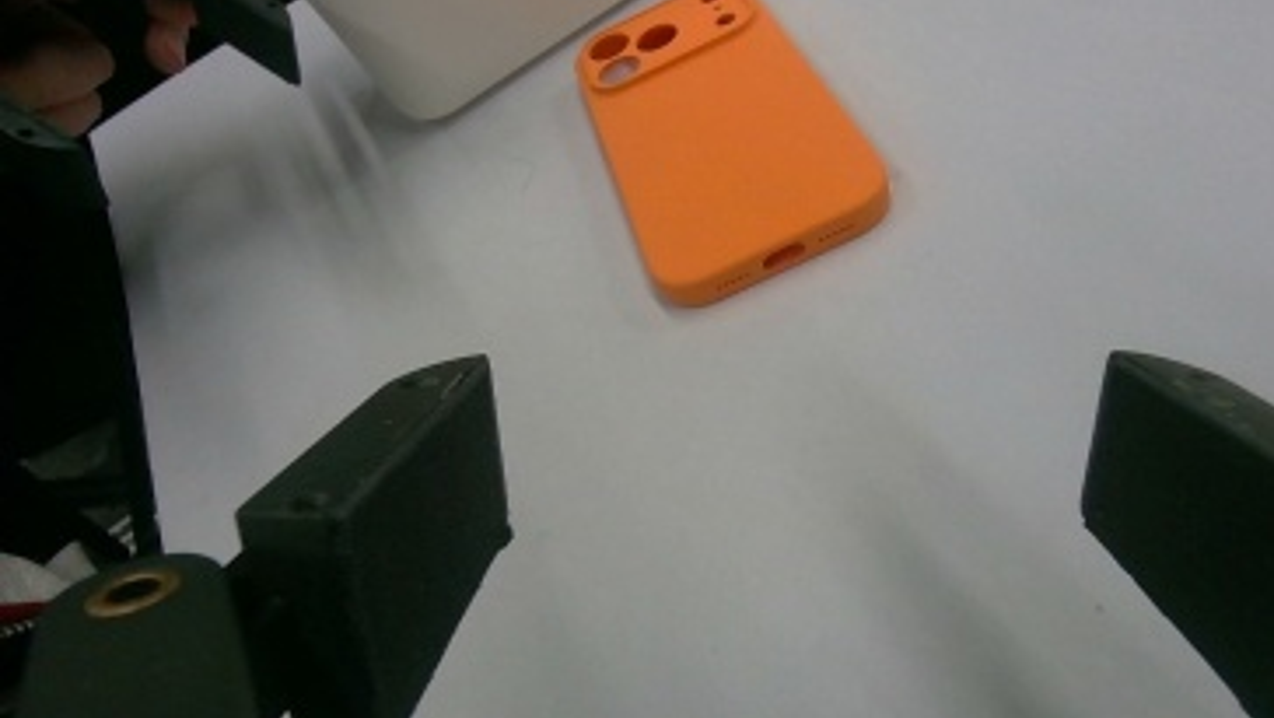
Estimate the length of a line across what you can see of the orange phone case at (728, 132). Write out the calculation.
Real size ~ 7.5 cm
Edges: (614, 185), (827, 88)
Size in pixels = sqrt((827 - 614)**2 + (185 - 88)**2) = 234 px
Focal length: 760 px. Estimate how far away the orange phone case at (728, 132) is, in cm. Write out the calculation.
Distance from the camera = focal length * real size / size in pixels = 760 * 7.5 / 234 = 24.4 cm
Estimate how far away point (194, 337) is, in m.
0.293
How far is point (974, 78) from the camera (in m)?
0.242
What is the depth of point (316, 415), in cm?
24.8
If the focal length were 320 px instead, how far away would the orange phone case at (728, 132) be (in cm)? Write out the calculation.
Distance from the camera = focal length * real size / size in pixels = 320 * 7.5 / 234 = 10.3 cm
